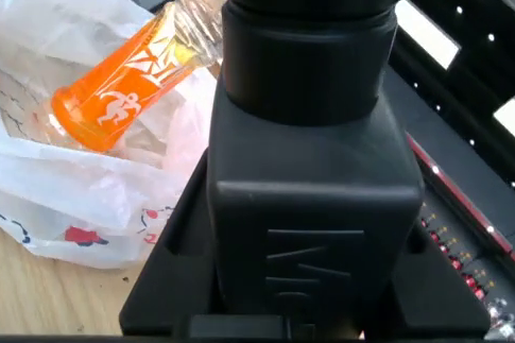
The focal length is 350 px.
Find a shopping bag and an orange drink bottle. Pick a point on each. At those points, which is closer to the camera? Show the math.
Shopping bag: pixel (27, 206), depth ≈ 19.0 cm
Orange drink bottle: pixel (122, 84), depth ≈ 28.5 cm
Compare the depths: 19.0 < 28.5
Answer: shopping bag
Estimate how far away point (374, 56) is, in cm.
6.4
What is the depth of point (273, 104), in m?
0.068
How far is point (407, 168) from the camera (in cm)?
6.3
